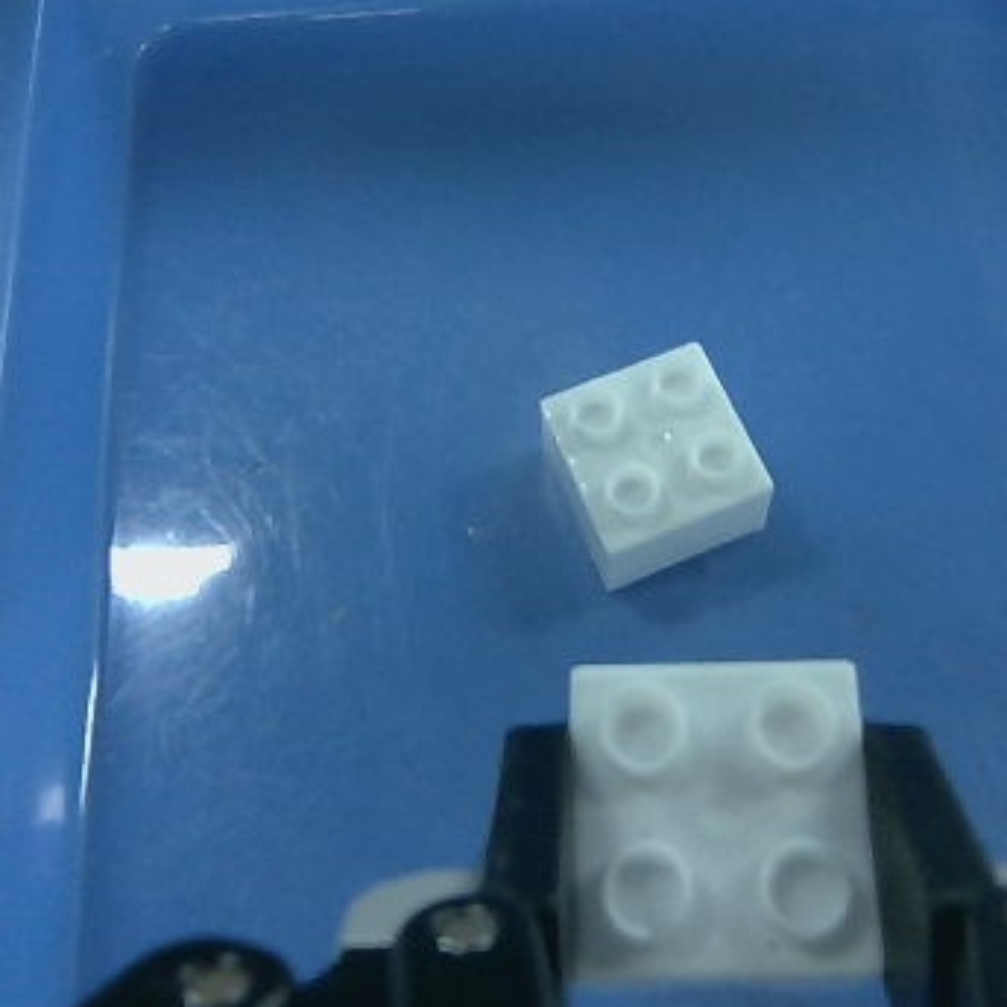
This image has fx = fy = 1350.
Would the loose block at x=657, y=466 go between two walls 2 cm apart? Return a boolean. false
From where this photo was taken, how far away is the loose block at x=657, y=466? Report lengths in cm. Its depth is about 23.7 cm.
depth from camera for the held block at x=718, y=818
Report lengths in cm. 14.0 cm or so.
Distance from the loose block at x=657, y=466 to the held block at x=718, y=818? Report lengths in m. I'd say 0.100 m.
